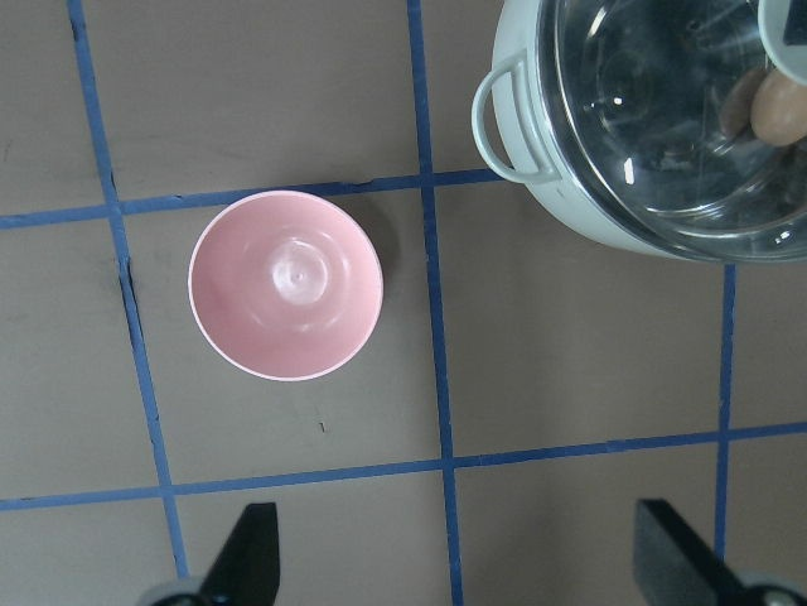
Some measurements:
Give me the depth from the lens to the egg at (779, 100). It's about 375mm away.
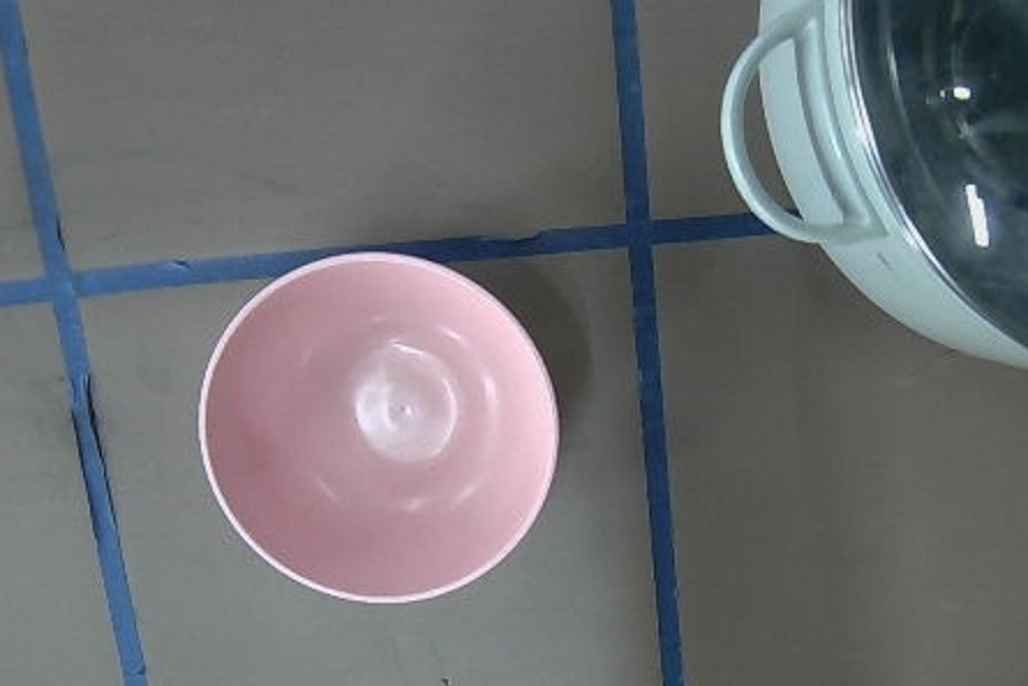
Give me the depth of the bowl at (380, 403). It's about 447mm away.
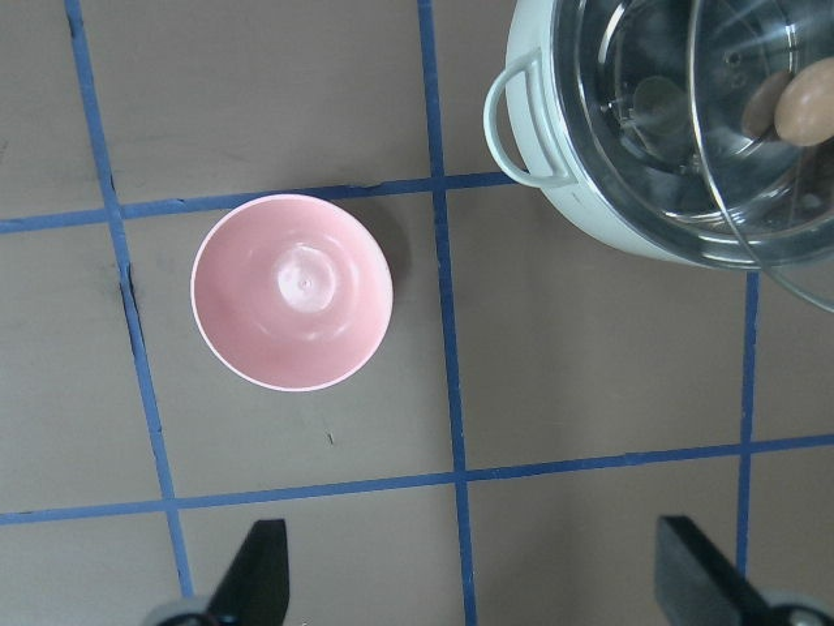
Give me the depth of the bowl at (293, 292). It's about 450mm away.
